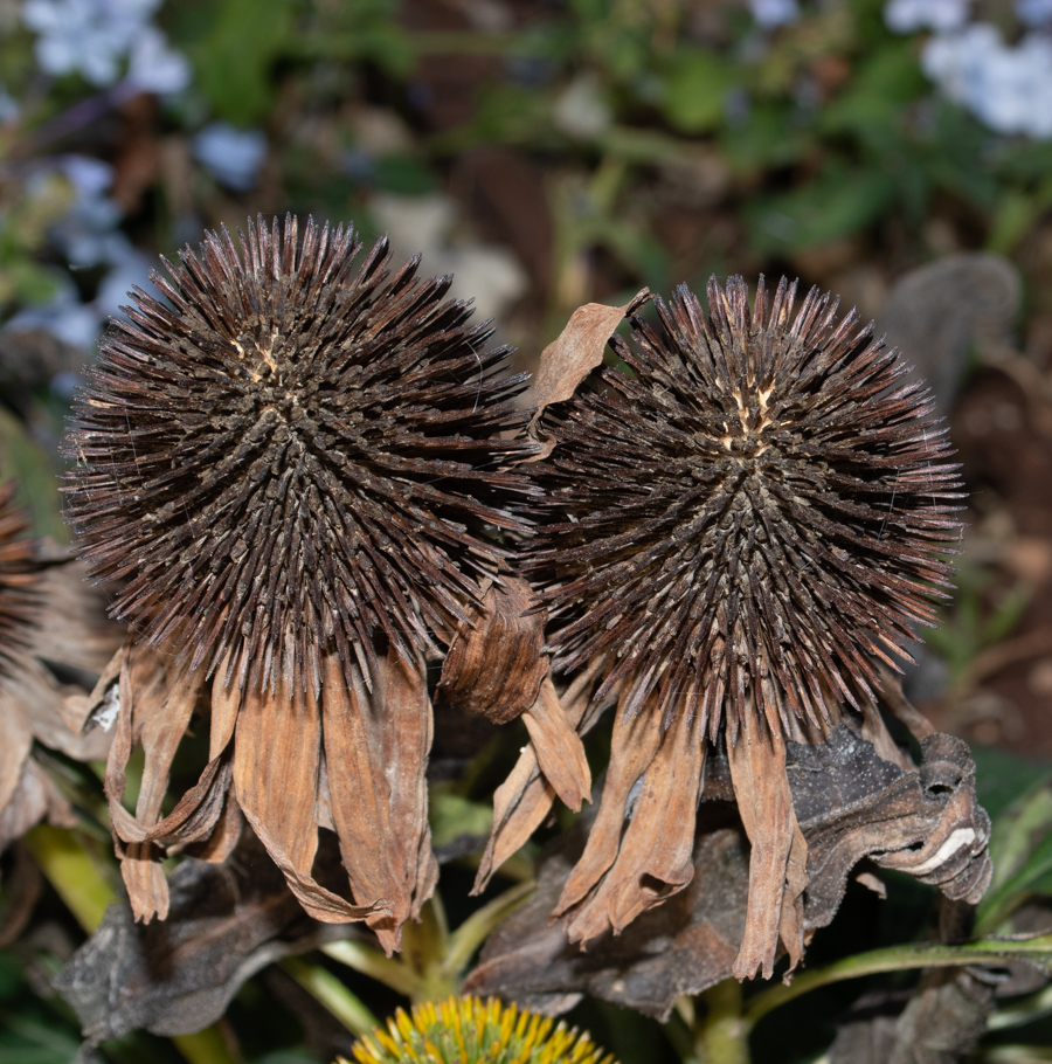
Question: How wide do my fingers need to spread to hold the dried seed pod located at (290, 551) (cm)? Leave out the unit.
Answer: 3.4

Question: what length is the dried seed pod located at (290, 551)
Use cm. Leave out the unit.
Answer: 5.6

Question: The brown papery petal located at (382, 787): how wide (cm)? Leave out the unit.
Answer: 0.8

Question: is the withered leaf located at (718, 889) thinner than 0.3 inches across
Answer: No

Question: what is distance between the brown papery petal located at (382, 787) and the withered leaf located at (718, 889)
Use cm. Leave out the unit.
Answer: 3.2

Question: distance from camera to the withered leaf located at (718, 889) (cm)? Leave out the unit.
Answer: 16.9

